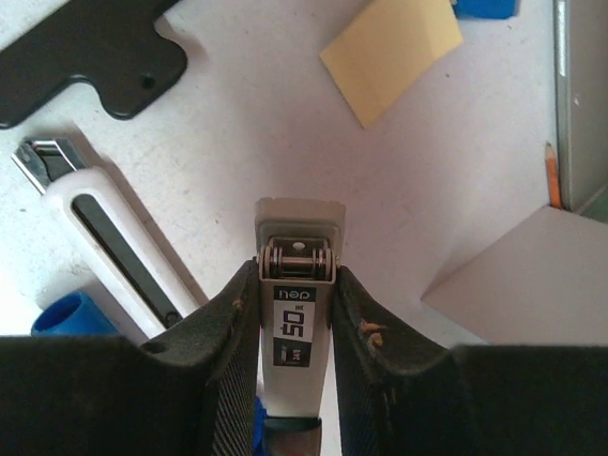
The camera sees the white utility knife located at (112, 232) at a depth of 7 inches.
Of the yellow sticky note located at (391, 44) and the point at (85, 243), the more remote from the camera is the yellow sticky note located at (391, 44).
The depth of the point at (85, 333) is 7 inches.
The camera sees the point at (603, 74) at a depth of 12 inches.
From the look of it, the point at (273, 207) is 6 inches from the camera.
Out of the point at (595, 287) and the point at (541, 181), the one further from the camera is the point at (541, 181).
The point at (253, 295) appears at a camera distance of 4 inches.
